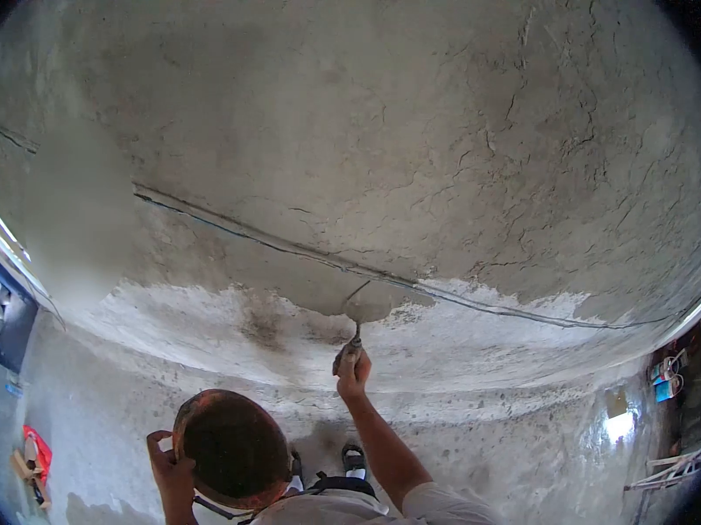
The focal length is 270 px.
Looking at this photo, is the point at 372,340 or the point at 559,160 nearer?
the point at 559,160

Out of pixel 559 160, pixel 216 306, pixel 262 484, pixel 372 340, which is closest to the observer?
pixel 559 160

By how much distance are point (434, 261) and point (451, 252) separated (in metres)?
0.030

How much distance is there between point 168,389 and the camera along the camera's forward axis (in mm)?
1174

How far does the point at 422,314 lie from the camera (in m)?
0.525

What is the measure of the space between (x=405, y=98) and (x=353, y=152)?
0.080 metres

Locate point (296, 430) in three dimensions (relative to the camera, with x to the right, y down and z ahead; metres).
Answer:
(-0.279, 0.906, 1.228)

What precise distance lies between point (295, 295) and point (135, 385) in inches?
57.72

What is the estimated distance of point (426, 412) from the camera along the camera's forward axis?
1285 millimetres

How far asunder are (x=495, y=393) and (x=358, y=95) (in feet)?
5.447

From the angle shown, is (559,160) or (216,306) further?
(216,306)

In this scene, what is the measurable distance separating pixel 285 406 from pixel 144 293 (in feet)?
3.240

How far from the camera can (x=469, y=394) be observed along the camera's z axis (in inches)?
51.59

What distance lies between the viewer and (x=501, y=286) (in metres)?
0.431

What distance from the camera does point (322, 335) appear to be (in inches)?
25.39

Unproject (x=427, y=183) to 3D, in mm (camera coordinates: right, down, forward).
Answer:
(87, -88, 287)

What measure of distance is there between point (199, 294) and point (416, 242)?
1.517 ft

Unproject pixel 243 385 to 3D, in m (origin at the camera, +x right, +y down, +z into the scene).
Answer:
(-0.558, 0.651, 1.239)

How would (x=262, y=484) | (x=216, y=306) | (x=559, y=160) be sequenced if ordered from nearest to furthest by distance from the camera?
1. (x=559, y=160)
2. (x=262, y=484)
3. (x=216, y=306)

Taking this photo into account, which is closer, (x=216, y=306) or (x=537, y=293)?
(x=537, y=293)

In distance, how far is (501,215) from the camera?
30.9cm

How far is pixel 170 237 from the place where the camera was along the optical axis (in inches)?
14.88

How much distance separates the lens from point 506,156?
24.0 centimetres
